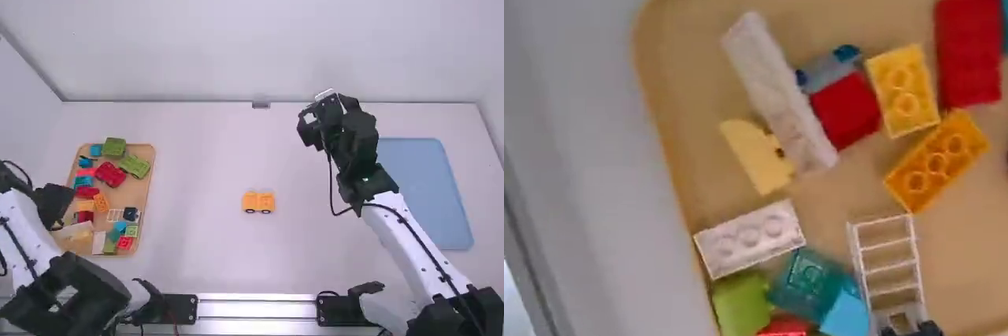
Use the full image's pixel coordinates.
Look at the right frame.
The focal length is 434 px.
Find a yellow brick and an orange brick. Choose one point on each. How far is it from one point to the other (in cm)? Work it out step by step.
Yellow brick: at (902, 91), depth: about 25.4 cm
Orange brick: at (938, 160), depth: about 26.7 cm
Difference across the image: about 4.7 cm
Depth difference = 26.7 - 25.4 = 1.3 cm
Distance = sqrt(difference across the image^2 + depth difference^2) = sqrt(4.7^2 + 1.3^2) = 4.9 cm
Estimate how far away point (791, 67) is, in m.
0.268
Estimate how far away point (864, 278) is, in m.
0.284
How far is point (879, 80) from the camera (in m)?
0.253
